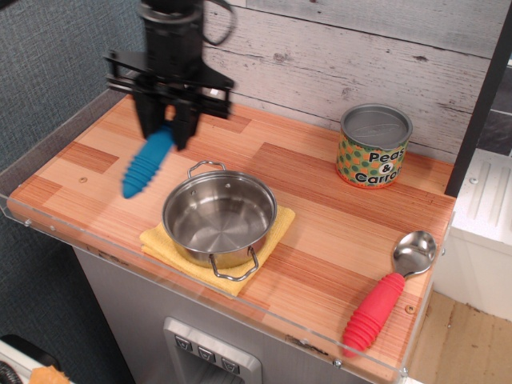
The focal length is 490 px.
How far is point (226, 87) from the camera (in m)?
0.353
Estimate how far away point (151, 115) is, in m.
0.382
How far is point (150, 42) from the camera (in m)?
0.339
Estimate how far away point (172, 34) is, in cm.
33.0
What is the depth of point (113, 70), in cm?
37.5
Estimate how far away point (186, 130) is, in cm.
37.9
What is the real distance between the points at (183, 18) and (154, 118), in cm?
9.2
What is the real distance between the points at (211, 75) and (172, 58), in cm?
3.4
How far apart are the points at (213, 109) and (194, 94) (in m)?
0.018
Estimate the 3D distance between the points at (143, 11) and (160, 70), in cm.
4.2
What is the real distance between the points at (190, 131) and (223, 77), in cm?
5.0
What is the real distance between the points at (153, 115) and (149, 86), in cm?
2.5
